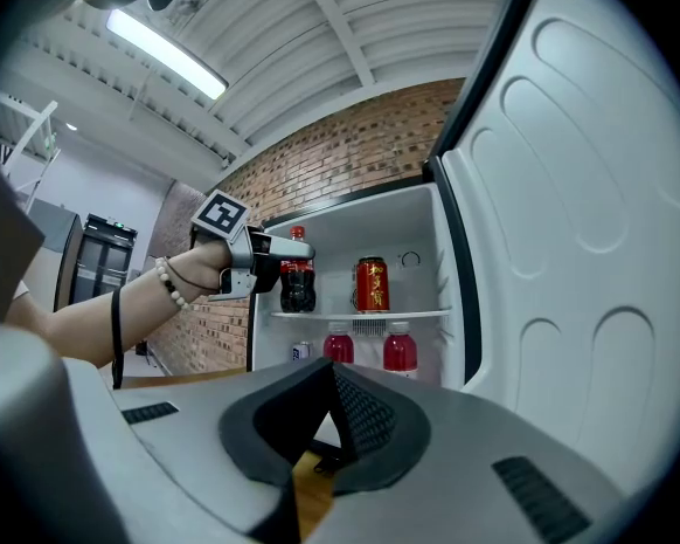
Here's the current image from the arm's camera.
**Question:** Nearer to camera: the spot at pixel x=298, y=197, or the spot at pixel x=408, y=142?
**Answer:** spot at pixel x=408, y=142

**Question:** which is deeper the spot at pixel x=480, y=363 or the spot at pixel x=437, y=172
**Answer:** spot at pixel x=437, y=172

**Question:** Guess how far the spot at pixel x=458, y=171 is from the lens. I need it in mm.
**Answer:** 162

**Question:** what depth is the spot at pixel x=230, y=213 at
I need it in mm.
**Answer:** 218

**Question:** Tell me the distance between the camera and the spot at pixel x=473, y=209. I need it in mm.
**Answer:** 150

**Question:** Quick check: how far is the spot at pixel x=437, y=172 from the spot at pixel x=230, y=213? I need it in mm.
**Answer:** 287

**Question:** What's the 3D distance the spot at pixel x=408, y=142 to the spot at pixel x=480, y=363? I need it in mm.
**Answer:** 1007

